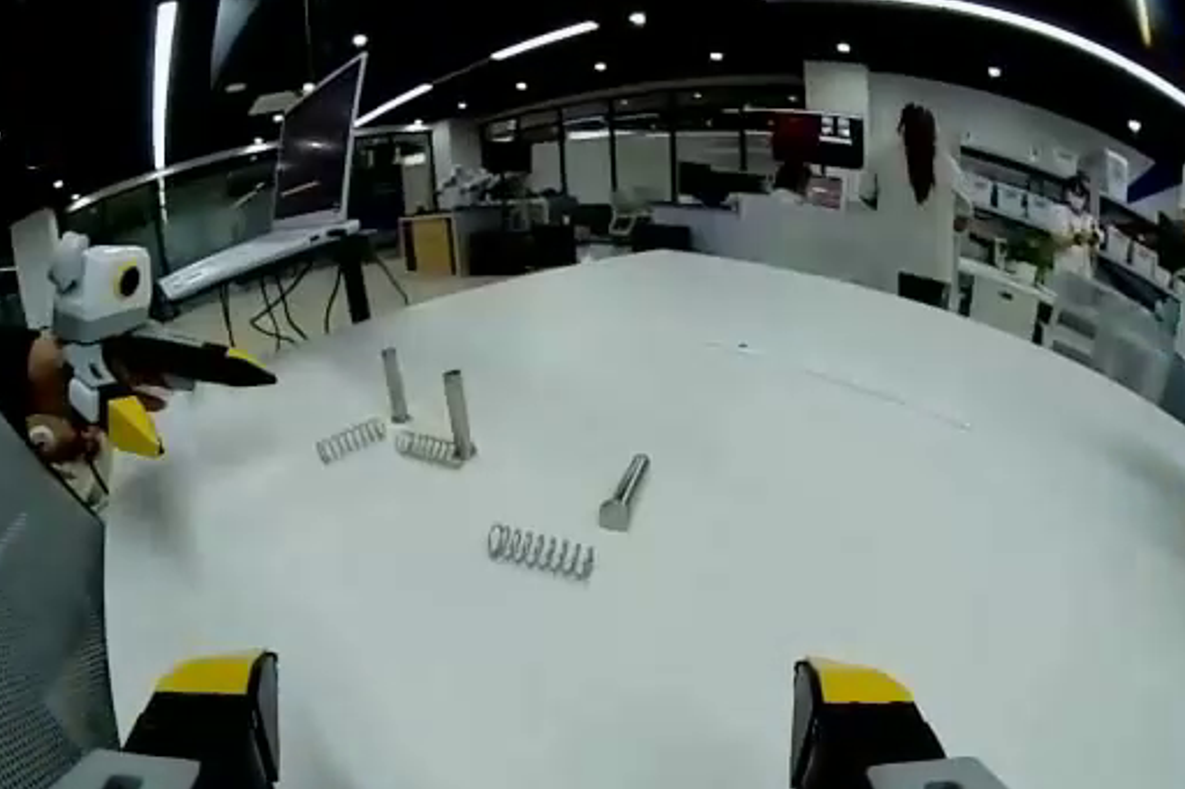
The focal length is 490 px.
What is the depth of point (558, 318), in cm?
60.5
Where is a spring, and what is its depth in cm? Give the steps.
Pixel: (510, 544)
Endpoints: (489, 539), (593, 565)
Size in pixels = sqrt((593 - 489)^2 + (565 - 539)^2) = 107 px
Real size: about 5.5 cm
Depth = focal length * real size / size in pixels = 490 * 5.5 / 107 = 25.2 cm
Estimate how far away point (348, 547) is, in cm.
25.3
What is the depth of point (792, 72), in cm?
367.0
